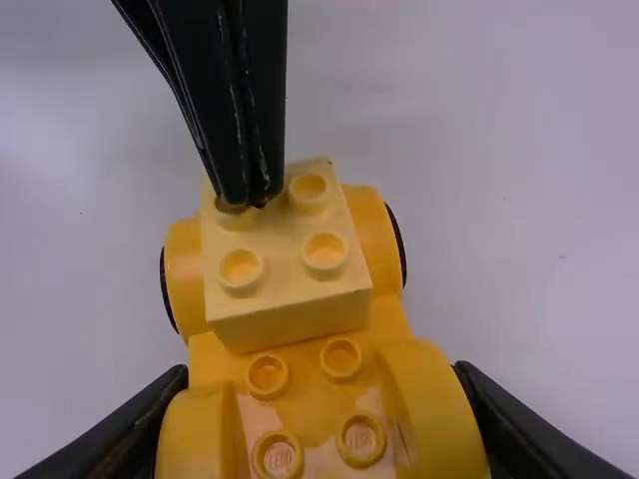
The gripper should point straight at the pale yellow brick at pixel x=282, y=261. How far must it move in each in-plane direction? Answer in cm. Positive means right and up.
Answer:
-0.9, 3.4
